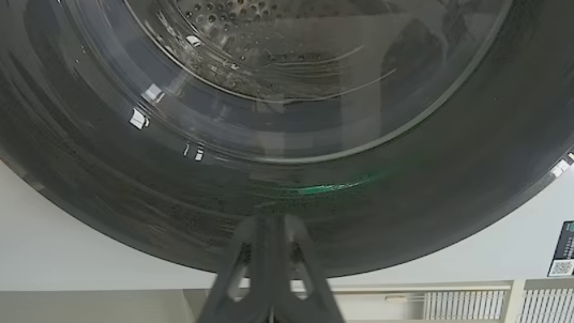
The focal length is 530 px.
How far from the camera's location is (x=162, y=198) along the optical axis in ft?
1.261

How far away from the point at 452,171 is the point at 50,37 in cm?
28.5

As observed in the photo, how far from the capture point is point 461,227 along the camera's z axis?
0.383 m

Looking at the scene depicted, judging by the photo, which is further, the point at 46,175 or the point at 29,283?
the point at 29,283

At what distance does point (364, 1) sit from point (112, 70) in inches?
7.26

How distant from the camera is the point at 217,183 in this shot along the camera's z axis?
1.280 feet

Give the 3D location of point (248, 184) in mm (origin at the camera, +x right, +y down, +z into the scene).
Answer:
(-29, 17, 392)

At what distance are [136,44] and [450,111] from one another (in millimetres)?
228

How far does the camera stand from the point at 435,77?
1.201 feet

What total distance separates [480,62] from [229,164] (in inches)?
7.39

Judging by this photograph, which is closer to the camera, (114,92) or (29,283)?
(114,92)

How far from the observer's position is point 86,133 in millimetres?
361

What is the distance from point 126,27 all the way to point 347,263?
24.1 centimetres

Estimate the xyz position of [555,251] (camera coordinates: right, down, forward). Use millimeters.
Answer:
(222, 75, 445)

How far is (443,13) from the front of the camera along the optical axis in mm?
351

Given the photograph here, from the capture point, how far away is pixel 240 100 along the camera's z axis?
40.1 cm

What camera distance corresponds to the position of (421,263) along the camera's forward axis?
18.18 inches

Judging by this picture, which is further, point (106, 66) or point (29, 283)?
point (29, 283)

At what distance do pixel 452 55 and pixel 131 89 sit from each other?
22.8 centimetres

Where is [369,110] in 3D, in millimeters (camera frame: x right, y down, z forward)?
(60, -37, 386)

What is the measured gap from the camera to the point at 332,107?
393 millimetres
